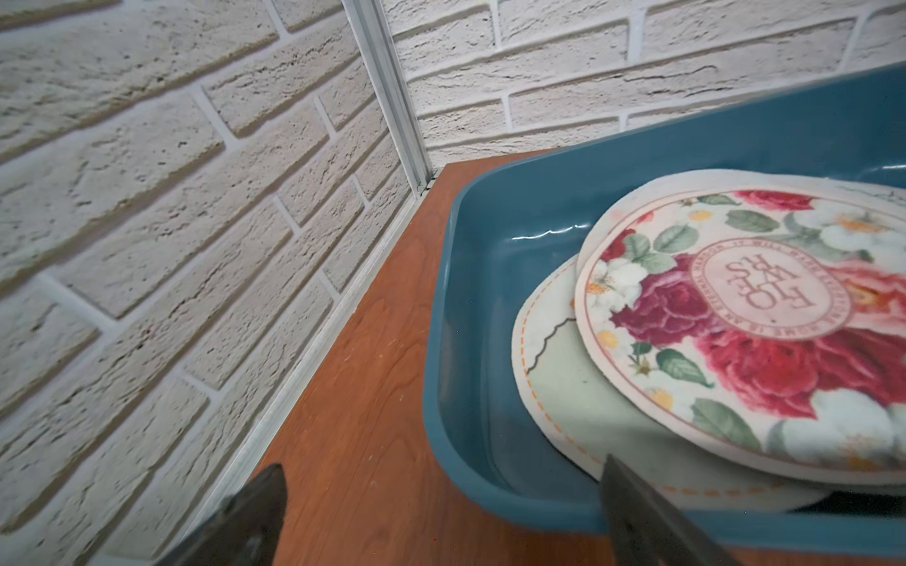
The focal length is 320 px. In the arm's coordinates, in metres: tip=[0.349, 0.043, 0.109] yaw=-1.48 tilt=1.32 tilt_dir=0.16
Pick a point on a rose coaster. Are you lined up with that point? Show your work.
Rose coaster: pixel (741, 287)
Going straight down, the gripper lands at: (468, 500)
Gap right in the image ≈ 0.156 m
Gap up in the image ≈ 0.095 m
Image right, in the arm's axes = (cos(yaw), sin(yaw)) = (cos(-1.48), sin(-1.48)) = (0.091, -0.996)
Image up, in the arm's axes = (-sin(yaw), cos(yaw)) = (0.996, 0.091)
Move = gap right × image right + gap up × image up = 0.156 × (0.091, -0.996) + 0.095 × (0.996, 0.091) = (0.109, -0.147) m
Target = tip + move = (0.349, 0.043) + (0.109, -0.147) = (0.458, -0.104) m
Distance to move = √(0.109² + (-0.147)²) = 0.183 m
Lined up (within 0.02 m)? 0.183 ≥ 0.02, so no
